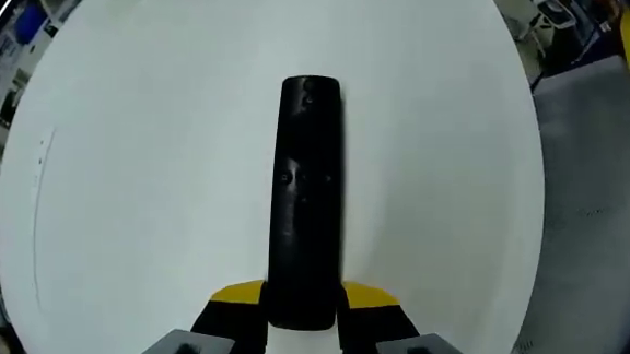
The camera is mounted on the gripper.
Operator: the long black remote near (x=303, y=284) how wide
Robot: About 4 centimeters, judging by the image.
